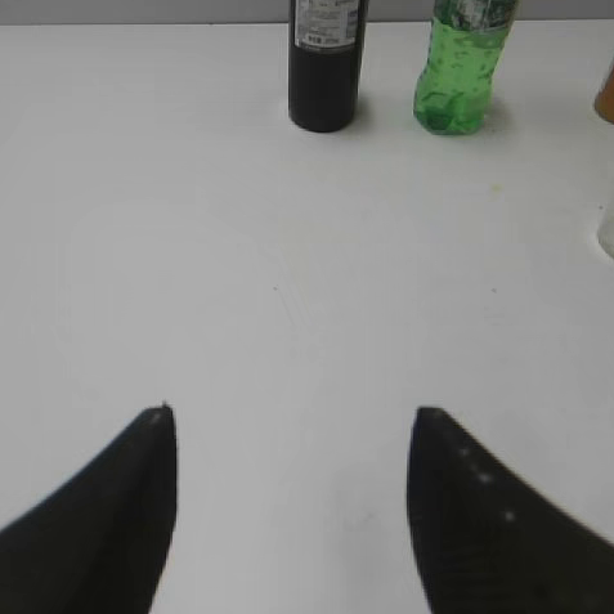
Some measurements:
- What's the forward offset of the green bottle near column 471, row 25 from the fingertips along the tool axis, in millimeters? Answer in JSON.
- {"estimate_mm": 399}
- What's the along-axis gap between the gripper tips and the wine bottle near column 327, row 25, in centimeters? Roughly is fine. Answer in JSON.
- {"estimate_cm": 40}
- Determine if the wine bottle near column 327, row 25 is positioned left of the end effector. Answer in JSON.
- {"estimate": false}
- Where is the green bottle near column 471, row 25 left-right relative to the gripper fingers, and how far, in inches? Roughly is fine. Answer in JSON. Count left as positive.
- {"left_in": -5}
